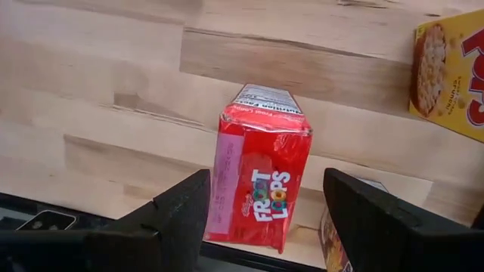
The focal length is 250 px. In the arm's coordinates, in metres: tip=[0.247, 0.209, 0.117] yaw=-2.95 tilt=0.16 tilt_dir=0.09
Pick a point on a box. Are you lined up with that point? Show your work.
Box: at (265, 138)
Going straight down, the gripper lands at: (269, 176)
Gap right in the picture ≈ -0.003 m
Gap up in the picture ≈ 0.018 m
Picture right, in the arm's axes = (cos(yaw), sin(yaw)) = (cos(-2.95), sin(-2.95)) = (-0.982, -0.190)
Picture up, in the arm's axes = (-sin(yaw), cos(yaw)) = (0.190, -0.982)
Move = gap right * picture right + gap up * picture up = -0.003 * (-0.982, -0.190) + 0.018 * (0.190, -0.982) = (0.006, -0.017) m
Target = tip + move = (0.247, 0.209) + (0.006, -0.017) = (0.253, 0.192) m
Length of the move = sqrt(0.006^2 + (-0.017)^2) = 0.018 m
Lined up (within 0.02 m)? 0.018 < 0.02, so yes
